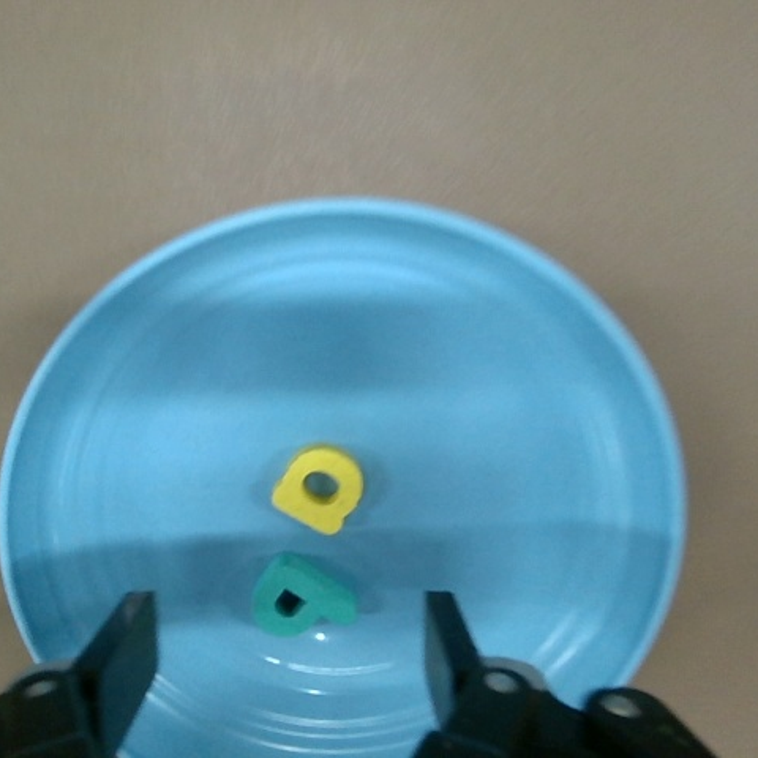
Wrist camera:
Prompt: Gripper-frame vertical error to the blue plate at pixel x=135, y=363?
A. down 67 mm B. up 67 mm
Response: B

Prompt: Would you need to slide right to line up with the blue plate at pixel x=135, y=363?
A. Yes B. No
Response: B

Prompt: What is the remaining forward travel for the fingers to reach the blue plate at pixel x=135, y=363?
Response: 15 mm.

